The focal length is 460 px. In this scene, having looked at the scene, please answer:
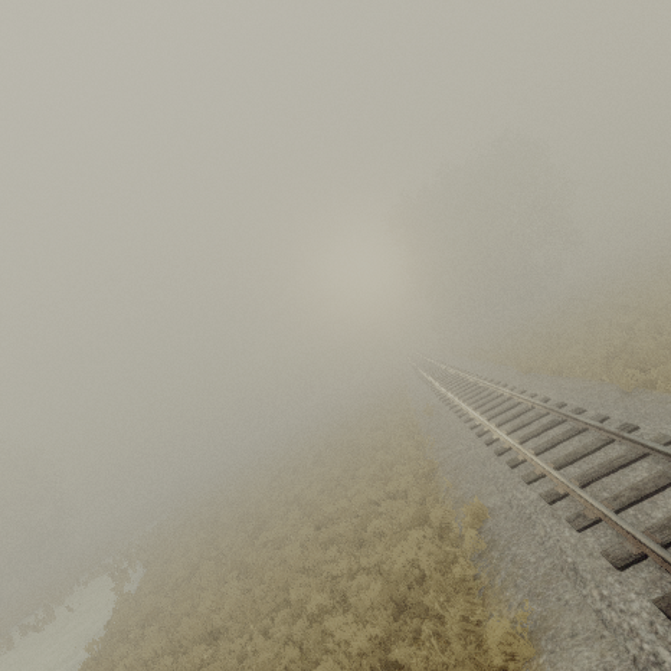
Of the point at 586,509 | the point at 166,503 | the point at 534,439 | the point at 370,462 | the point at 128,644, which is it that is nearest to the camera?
the point at 586,509

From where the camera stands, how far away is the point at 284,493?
23.3 m

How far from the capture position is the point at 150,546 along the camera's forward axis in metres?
30.0

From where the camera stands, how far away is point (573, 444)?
10.3 metres

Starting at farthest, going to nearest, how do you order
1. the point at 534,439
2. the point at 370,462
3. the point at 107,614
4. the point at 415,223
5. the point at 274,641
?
the point at 415,223, the point at 107,614, the point at 370,462, the point at 534,439, the point at 274,641

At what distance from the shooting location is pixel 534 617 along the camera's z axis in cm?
620

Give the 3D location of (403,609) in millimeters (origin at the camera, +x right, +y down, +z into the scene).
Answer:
(1294, 5206, 8727)

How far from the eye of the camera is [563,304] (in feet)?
114

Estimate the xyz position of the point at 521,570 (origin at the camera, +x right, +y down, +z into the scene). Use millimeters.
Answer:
(2927, 3704, 7253)

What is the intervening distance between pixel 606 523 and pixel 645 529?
0.61 m

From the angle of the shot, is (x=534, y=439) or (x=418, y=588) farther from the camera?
(x=534, y=439)

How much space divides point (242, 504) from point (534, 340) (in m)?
19.4

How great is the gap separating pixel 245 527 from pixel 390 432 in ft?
27.8

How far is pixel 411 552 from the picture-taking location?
31.3 ft

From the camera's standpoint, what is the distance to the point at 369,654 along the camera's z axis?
757 cm

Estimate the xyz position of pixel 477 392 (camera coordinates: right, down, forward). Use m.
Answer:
(6.35, 2.57, 20.71)

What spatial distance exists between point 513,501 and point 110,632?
51.0 ft

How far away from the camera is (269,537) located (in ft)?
54.3

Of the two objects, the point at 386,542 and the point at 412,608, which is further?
the point at 386,542
